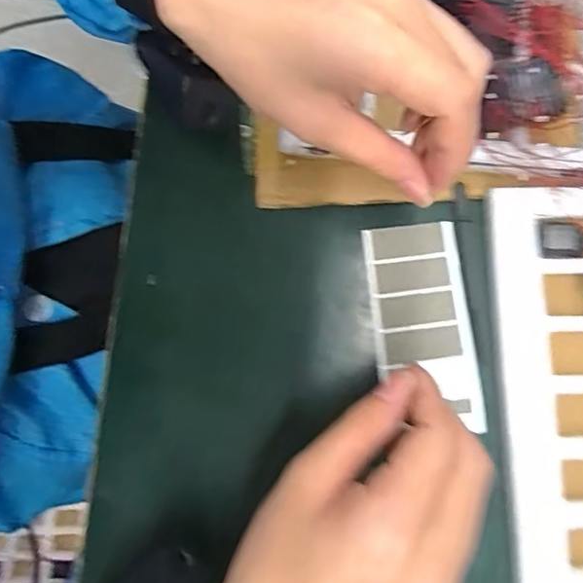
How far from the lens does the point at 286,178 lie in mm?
355

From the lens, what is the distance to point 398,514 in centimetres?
22.0

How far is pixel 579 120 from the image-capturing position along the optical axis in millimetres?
297

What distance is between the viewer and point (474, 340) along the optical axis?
337mm

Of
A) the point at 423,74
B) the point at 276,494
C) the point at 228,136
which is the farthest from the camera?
the point at 228,136

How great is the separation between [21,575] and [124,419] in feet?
2.392

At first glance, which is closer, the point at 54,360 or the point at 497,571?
the point at 497,571

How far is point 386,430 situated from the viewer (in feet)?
0.819

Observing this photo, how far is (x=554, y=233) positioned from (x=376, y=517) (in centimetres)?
20.9

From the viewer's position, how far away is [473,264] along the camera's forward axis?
33.8cm

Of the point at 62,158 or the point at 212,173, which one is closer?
the point at 212,173

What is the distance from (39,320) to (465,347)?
1.017ft

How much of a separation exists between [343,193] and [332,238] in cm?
3.1

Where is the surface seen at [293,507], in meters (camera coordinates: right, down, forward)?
(0.003, 0.087, 0.247)

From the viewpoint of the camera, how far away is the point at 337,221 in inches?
14.09

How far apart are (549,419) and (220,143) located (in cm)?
26.1

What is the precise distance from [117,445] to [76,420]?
0.451ft

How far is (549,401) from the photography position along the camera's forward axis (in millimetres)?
317

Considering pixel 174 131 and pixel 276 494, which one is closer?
pixel 276 494

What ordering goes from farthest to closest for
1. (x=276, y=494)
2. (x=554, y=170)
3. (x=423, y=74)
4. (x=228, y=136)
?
1. (x=228, y=136)
2. (x=554, y=170)
3. (x=276, y=494)
4. (x=423, y=74)

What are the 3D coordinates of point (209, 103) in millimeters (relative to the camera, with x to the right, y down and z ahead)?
(-43, -100, 283)

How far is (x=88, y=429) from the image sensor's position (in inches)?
19.52

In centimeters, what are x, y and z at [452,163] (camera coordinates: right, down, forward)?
(6.4, -5.1, 20.6)
